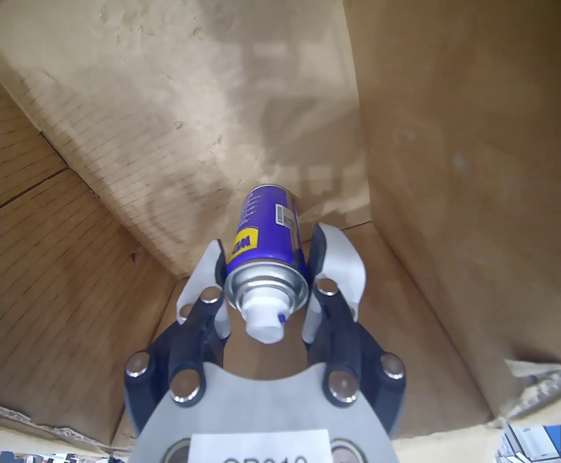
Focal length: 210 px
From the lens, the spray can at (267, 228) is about 4.6 inches away.
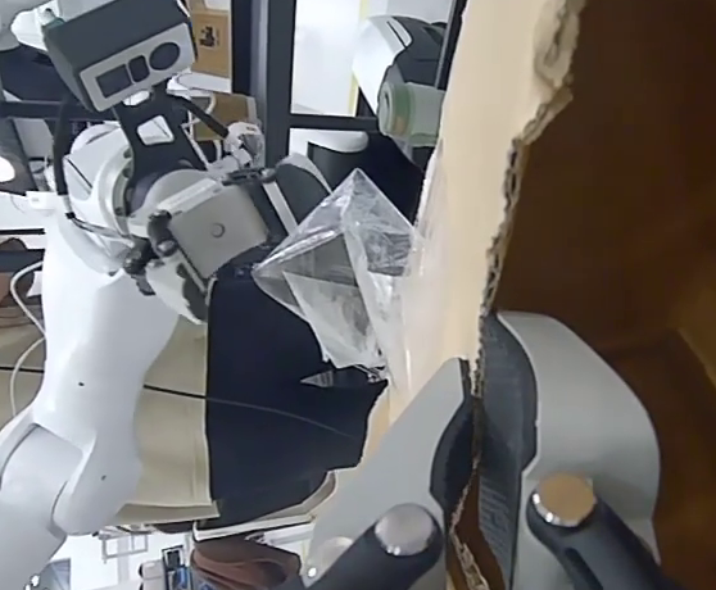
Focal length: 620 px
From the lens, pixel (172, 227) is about 15.1 inches away.
